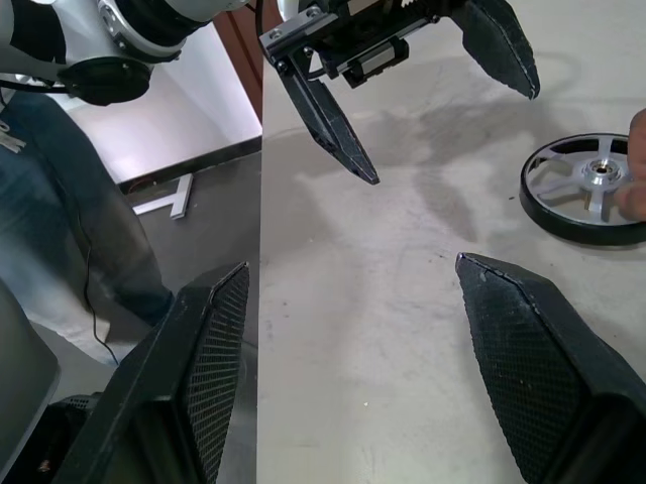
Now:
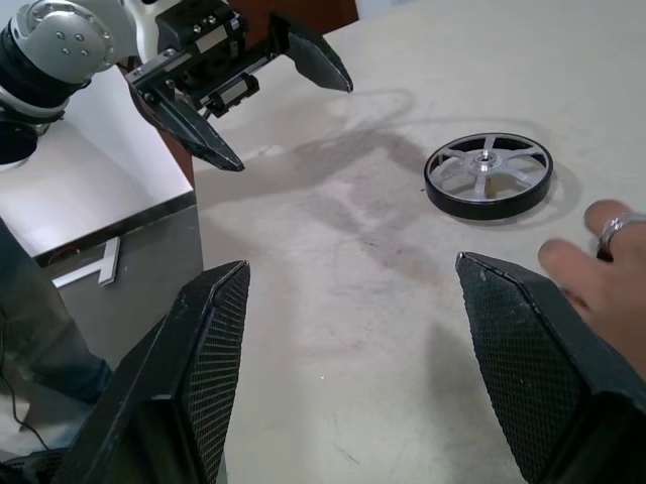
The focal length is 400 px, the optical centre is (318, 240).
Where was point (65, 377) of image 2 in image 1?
[136, 304]
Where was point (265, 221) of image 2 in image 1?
[330, 207]
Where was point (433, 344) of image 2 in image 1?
hidden
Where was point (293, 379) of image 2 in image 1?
[335, 398]
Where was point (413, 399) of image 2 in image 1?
[460, 455]
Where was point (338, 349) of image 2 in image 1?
[387, 375]
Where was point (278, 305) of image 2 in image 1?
[330, 309]
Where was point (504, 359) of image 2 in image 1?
on the gripper
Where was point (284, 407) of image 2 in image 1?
[322, 427]
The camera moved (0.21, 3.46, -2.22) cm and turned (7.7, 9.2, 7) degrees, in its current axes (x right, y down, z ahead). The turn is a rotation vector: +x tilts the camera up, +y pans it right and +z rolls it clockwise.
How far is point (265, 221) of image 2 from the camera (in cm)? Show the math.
In image 1: (330, 207)
Lens distortion: small
Corrected for the turn = (330, 207) rotated by (-7.7, -9.2, -7) degrees = (265, 264)
Shift in y = 264 - 221 = 43 px
Pixels from centre = 264 - 240 = 24 px
Depth = (focal length * move down - pixels from centre * move ahead) / shift = (400 * 3.46 - 24 * (-2.22)) / 43 = (1384 - (-53.28)) / 43 = 1437.28 / 43 = 33.4 cm
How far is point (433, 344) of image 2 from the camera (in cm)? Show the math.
In image 1: hidden, so can't triangulate
Estimated depth ≈ 21.1 cm
